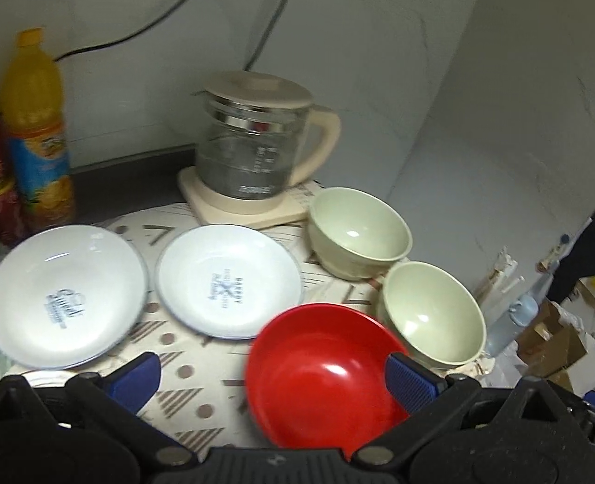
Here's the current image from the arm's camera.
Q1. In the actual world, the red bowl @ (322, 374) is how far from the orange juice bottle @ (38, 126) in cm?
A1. 41.9

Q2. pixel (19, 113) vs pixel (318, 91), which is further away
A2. pixel (318, 91)

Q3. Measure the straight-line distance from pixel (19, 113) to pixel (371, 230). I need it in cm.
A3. 50.7

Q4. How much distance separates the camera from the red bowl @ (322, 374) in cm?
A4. 33.5

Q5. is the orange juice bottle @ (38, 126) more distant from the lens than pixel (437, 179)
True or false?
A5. False

